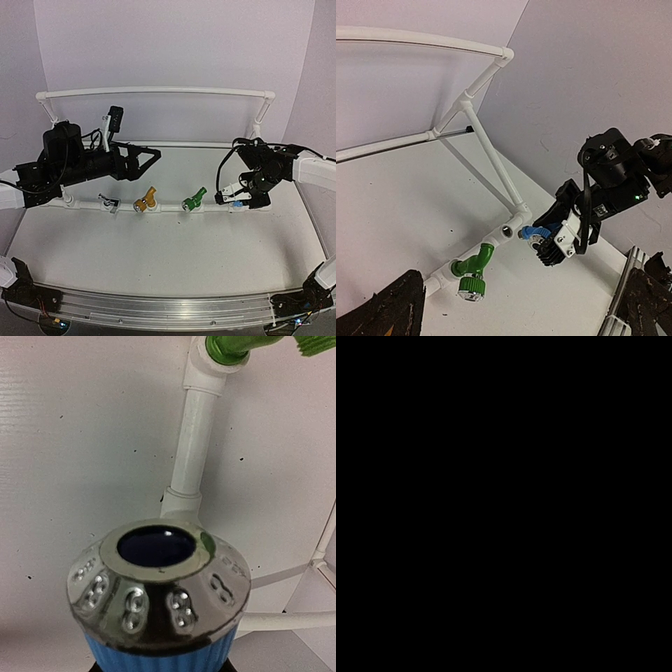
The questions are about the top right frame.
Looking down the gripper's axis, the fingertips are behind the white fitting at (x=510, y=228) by 32.8 cm.
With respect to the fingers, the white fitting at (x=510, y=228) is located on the left.
